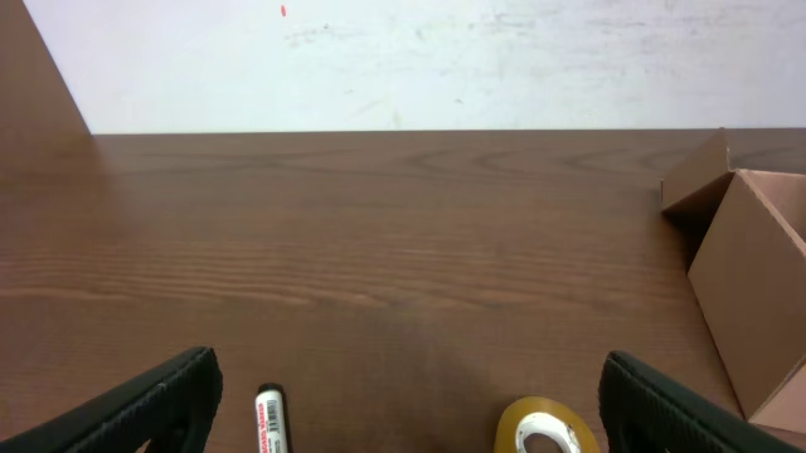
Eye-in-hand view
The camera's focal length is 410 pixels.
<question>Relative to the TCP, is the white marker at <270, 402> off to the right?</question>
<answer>no</answer>
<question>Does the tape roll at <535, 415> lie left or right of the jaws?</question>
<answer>right</answer>
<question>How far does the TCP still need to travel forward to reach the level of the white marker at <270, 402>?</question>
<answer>4.2 inches</answer>
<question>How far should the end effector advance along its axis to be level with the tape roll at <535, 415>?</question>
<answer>3.6 inches</answer>
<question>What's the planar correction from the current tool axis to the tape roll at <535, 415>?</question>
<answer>2.9 inches to the right / 5.0 inches down</answer>
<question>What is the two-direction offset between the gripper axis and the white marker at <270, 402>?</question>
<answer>3.3 inches to the left / 5.3 inches down</answer>
